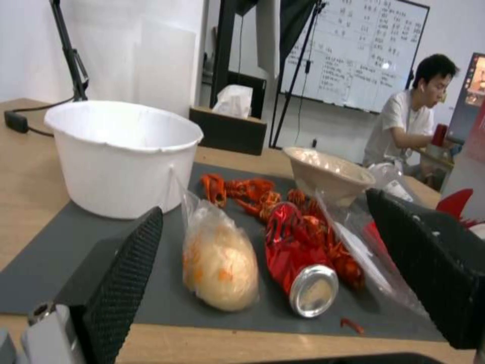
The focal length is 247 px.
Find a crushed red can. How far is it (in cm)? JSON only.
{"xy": [297, 264], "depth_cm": 28.6}
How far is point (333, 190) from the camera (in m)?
0.52
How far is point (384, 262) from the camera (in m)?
0.38
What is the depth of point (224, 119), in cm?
69.2
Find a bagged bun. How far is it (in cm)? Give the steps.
Location: (220, 259)
Edges: (182, 247), (251, 243)
Size in pixels = sqrt((251 - 182)**2 + (247 - 243)**2) = 69 px
True size ~ 7.6 cm
Depth = focal length * true size / size in pixels = 247 * 7.6 / 69 = 27.2 cm
